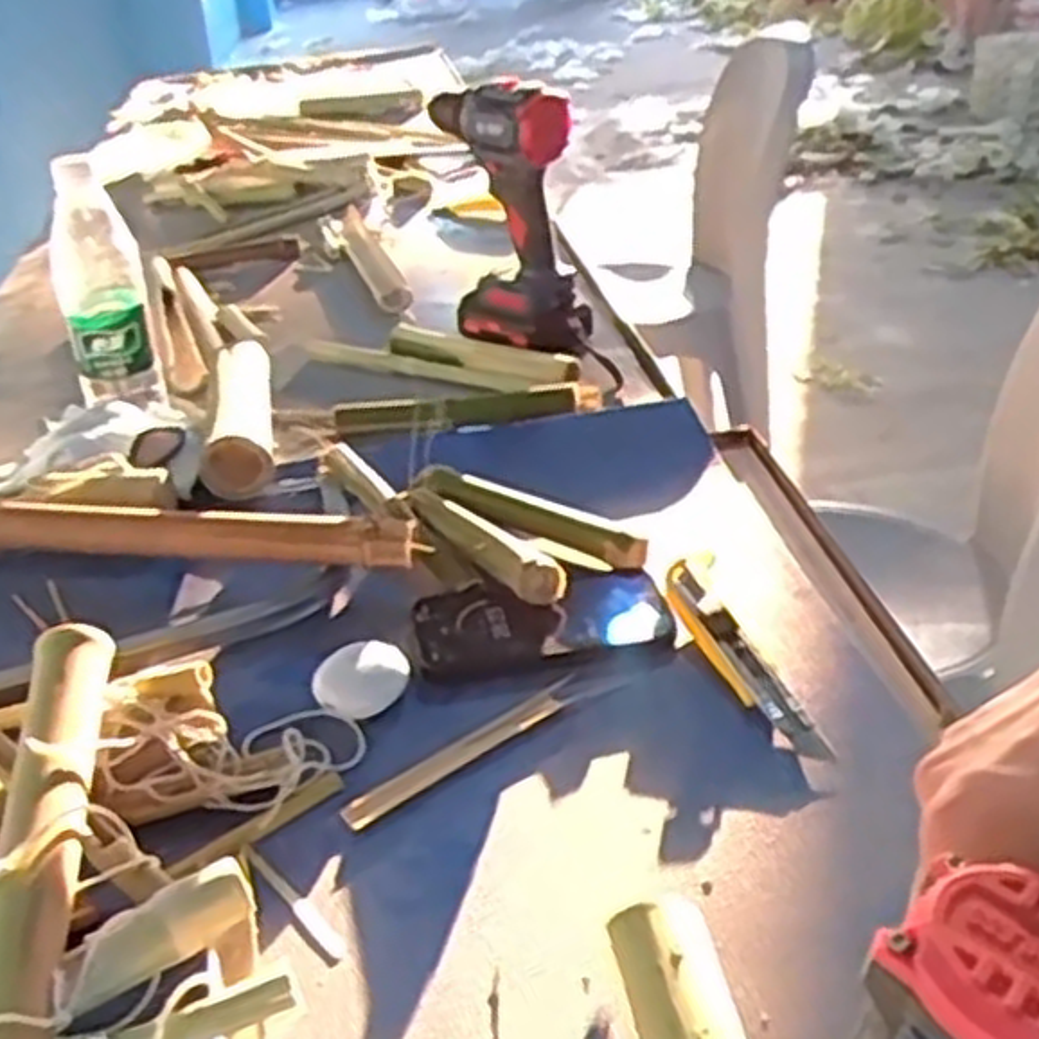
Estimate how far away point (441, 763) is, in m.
0.615
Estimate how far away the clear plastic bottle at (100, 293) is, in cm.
91.5
